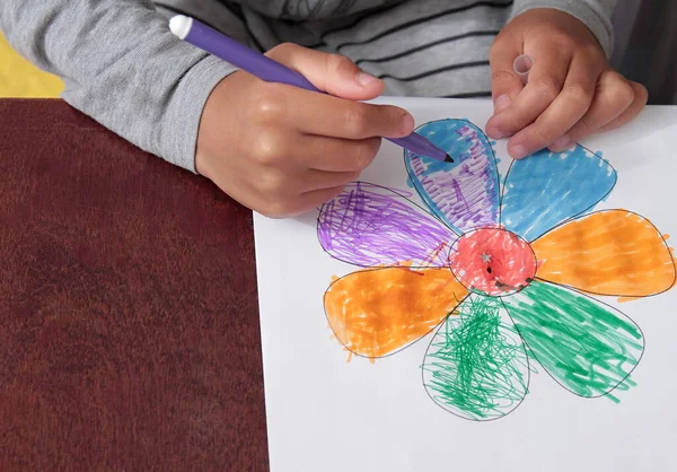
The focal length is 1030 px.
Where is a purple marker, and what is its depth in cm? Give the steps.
Pixel: (273, 71)
Opposite edges: (169, 22), (451, 162)
Span in pixels = √((451 - 169)² + (162 - 22)²) = 315 px
True span ≈ 13.2 cm
Depth = focal length × true span / span in pixels = 1030 × 13.2 / 315 = 43.2 cm
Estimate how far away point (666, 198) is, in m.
0.518
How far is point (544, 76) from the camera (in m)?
0.550
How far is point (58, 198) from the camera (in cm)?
50.4
